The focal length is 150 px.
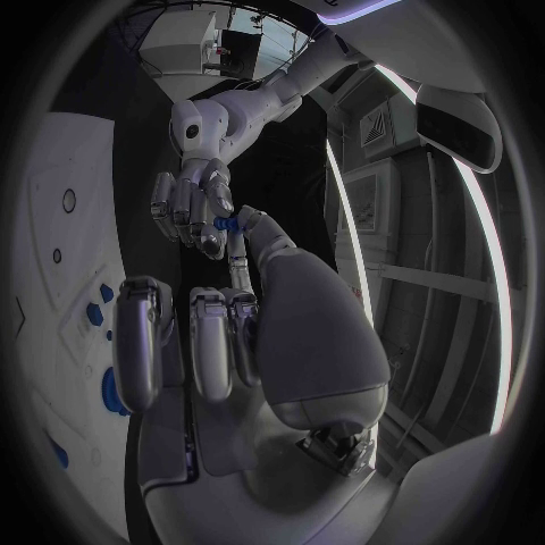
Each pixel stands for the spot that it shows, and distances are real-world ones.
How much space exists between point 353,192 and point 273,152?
175.7cm

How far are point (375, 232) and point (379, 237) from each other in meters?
0.10

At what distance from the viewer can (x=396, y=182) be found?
1.52 m

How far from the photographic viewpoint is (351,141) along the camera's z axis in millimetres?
2087

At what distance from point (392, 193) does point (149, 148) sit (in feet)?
7.83

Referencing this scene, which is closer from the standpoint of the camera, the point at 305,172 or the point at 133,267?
the point at 133,267

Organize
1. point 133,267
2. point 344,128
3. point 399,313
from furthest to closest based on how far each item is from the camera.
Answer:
point 344,128 > point 399,313 > point 133,267

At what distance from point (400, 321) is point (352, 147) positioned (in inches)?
94.49

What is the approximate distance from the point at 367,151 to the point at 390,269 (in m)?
1.54

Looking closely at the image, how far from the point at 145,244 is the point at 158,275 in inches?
4.66

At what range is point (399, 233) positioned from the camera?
161.6 centimetres

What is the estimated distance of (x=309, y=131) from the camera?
1.05 metres

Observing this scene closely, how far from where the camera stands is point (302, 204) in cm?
102.6

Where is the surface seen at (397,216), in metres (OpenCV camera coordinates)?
(1.802, -0.619, 1.595)

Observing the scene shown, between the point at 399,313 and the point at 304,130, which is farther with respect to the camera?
the point at 399,313

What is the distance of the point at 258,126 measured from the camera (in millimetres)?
318

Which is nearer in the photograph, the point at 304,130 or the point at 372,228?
the point at 304,130

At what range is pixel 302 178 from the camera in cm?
102.8

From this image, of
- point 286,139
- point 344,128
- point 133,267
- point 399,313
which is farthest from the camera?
point 344,128

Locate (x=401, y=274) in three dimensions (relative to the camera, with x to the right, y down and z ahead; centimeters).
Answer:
(160.8, 2.3, 141.4)

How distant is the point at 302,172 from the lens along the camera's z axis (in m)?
1.03

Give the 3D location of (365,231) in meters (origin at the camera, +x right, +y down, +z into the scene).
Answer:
(1.396, -0.471, 1.893)

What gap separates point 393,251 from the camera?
1.63 meters
